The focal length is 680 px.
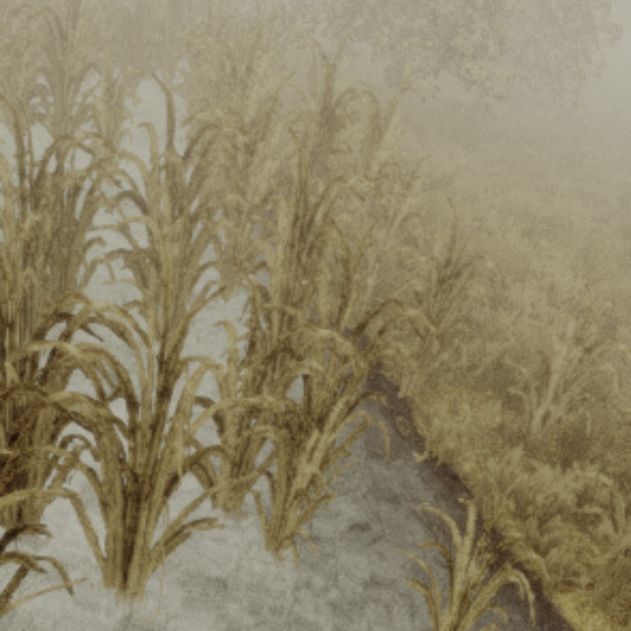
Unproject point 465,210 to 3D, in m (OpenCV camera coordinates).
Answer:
(1.89, -1.35, 8.52)

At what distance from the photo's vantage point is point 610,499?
179 inches

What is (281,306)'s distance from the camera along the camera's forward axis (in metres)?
3.71

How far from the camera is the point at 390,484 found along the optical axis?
456cm

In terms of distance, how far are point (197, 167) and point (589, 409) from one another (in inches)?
130

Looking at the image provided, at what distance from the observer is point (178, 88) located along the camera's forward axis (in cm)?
932

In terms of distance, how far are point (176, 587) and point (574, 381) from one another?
2893 mm

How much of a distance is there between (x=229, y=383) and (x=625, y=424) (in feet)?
10.6

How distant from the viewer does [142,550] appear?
3.28 meters

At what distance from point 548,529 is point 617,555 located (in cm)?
39

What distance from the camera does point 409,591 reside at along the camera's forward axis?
3.91 m

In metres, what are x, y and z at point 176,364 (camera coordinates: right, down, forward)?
(-0.52, 0.18, 2.62)

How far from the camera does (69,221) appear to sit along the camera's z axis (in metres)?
4.74

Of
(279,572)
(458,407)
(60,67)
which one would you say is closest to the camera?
(279,572)

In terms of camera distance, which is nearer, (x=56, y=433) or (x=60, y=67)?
(x=56, y=433)

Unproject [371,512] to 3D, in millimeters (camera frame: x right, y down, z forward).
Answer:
(345, 1189, 4324)

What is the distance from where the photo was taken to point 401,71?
12226 millimetres

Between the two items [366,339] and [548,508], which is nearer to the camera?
[548,508]

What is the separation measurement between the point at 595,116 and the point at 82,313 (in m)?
16.8

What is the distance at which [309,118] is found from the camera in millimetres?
6881

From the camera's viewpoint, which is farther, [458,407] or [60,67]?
[60,67]

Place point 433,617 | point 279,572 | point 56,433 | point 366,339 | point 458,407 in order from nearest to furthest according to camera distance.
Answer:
point 56,433 < point 433,617 < point 279,572 < point 458,407 < point 366,339

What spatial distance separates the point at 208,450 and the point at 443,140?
31.3 feet
